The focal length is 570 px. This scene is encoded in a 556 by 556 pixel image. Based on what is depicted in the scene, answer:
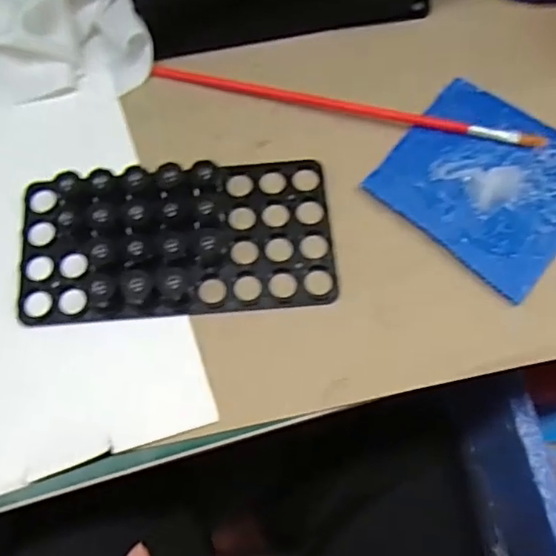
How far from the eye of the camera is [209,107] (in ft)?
1.294

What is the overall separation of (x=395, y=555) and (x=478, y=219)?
1.026 feet

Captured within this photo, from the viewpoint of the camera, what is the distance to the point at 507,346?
33.9cm

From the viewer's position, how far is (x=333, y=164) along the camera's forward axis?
37.9 centimetres

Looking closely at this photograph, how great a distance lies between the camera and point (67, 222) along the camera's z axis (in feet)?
1.120

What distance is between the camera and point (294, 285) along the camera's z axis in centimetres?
34.9

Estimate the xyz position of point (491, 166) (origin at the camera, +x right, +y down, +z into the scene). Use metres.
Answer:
(0.131, -0.068, 0.368)

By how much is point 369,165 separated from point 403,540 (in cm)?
34.0

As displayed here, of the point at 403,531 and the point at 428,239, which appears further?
the point at 403,531

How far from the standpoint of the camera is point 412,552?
49.9cm

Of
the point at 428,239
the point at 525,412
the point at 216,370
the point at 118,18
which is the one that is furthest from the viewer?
the point at 525,412

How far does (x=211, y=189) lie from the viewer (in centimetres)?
36.5

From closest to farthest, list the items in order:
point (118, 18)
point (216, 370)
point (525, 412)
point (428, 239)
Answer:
point (216, 370), point (428, 239), point (118, 18), point (525, 412)

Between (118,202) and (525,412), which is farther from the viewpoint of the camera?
(525,412)

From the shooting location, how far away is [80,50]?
40.4 centimetres

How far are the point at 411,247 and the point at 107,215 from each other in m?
0.189

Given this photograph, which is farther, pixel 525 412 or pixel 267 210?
pixel 525 412

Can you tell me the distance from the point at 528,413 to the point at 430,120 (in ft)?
0.861

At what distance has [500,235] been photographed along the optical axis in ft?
1.168

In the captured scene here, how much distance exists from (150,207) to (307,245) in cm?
10.1

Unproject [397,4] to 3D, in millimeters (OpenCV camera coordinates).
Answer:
(85, -196, 429)

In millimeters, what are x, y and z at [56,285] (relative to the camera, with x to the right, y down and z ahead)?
(-138, 5, 341)

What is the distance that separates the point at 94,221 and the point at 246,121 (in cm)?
12.7
